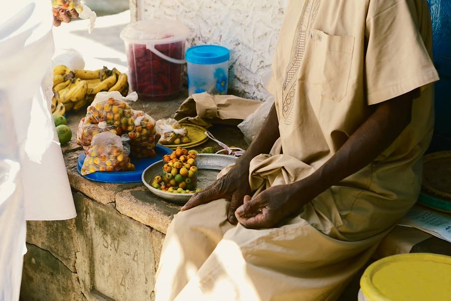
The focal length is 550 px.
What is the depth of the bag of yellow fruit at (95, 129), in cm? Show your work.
Edge pixels: (77, 144), (112, 125)
True size ≈ 22.5 cm
Size in the image = sqrt((112 - 77)^2 + (144 - 125)^2) = 40 px
Distance from the camera = focal length * true size / size in the image = 550 * 22.5 / 40 = 309.4 cm
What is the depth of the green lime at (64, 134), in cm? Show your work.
Edge pixels: (60, 124), (66, 145)
True size ≈ 13.8 cm
Size in the image = sqrt((66 - 60)^2 + (145 - 124)^2) = 22 px
Distance from the camera = focal length * true size / size in the image = 550 * 13.8 / 22 = 345.0 cm
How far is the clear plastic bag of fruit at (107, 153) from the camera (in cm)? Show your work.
Edge pixels: (81, 167), (134, 167)
True size ≈ 29.3 cm
Size in the image = 134 - 81 = 53 px
Distance from the camera = focal length * true size / size in the image = 550 * 29.3 / 53 = 304.1 cm
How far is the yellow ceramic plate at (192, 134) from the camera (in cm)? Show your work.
Edge pixels: (162, 145), (203, 143)
True size ≈ 27.3 cm
Size in the image = sqrt((203 - 162)^2 + (145 - 143)^2) = 41 px
Distance from the camera = focal length * true size / size in the image = 550 * 27.3 / 41 = 366.2 cm
